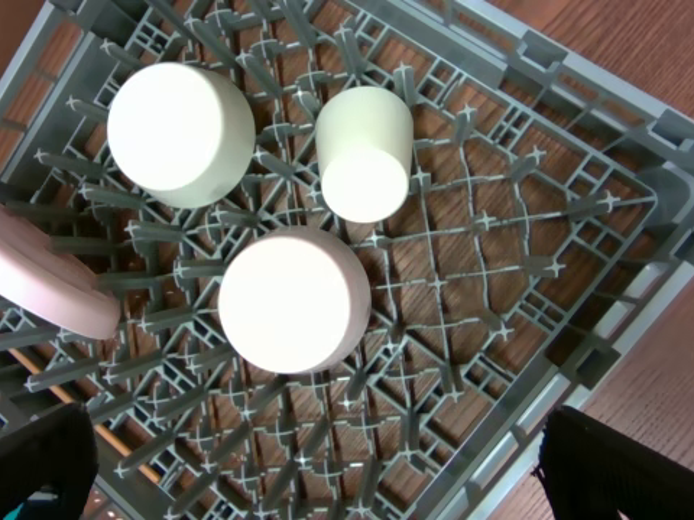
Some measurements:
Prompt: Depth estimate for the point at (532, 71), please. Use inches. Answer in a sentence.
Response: In this image, the depth of the point at (532, 71) is roughly 13.0 in.

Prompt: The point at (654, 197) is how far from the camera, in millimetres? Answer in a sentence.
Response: The distance between the lens and the point at (654, 197) is 367 mm.

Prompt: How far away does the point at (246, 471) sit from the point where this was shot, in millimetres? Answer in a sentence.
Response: The camera is separated from the point at (246, 471) by 413 mm.

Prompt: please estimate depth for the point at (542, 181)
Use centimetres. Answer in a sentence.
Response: The point at (542, 181) appears at a camera distance of 38.7 cm.

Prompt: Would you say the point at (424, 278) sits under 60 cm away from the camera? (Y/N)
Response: Y

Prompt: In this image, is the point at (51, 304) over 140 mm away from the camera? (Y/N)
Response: Y

